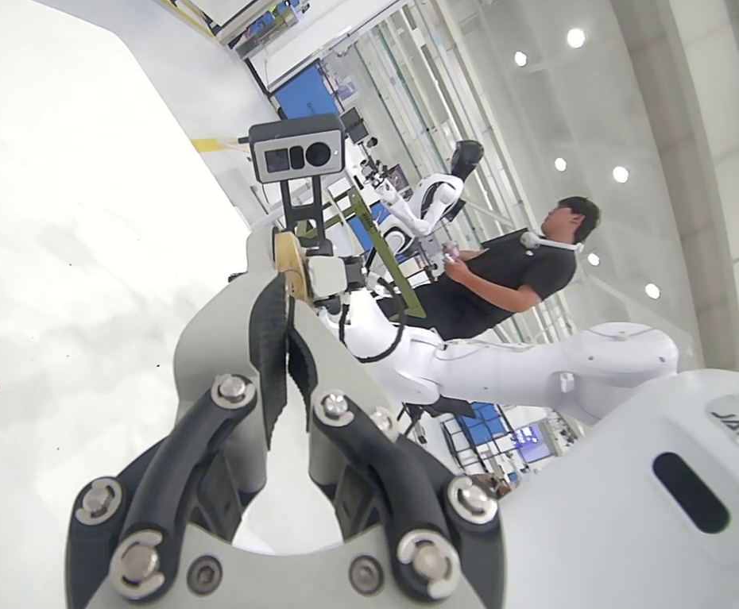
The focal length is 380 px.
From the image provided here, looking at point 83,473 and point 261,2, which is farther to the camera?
point 261,2

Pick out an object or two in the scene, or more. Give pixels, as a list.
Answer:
- padlock (292,264)

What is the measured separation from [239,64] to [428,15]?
103.95 inches

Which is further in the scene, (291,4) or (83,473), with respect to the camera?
(291,4)

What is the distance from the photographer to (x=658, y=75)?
410.5cm

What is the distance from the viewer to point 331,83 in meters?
5.42

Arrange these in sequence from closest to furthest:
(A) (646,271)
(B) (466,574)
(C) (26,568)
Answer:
1. (B) (466,574)
2. (C) (26,568)
3. (A) (646,271)

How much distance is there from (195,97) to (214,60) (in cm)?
149.8

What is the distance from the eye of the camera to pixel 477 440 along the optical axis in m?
4.96

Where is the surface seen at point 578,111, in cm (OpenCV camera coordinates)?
(252.1, -234.2, 499.5)

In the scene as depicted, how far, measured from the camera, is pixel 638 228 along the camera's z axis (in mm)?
5300

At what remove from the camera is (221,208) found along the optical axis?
0.64m

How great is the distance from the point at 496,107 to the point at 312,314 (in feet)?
20.34

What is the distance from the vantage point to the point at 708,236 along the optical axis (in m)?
4.67

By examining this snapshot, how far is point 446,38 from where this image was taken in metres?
5.33

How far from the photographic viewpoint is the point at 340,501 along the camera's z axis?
0.09 m

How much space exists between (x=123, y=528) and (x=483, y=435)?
17.429 feet

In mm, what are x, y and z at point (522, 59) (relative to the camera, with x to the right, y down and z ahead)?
(1927, -3096, 5078)
